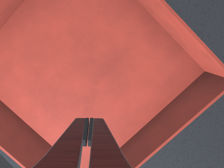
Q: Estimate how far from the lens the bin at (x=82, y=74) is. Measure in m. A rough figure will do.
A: 0.35 meters
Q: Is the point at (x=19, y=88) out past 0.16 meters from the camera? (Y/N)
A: Y
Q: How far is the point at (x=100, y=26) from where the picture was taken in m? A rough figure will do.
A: 0.33 meters
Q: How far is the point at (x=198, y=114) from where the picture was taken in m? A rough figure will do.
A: 0.27 meters
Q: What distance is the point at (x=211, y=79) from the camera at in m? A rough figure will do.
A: 0.31 meters
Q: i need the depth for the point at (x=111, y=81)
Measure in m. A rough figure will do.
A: 0.35 meters
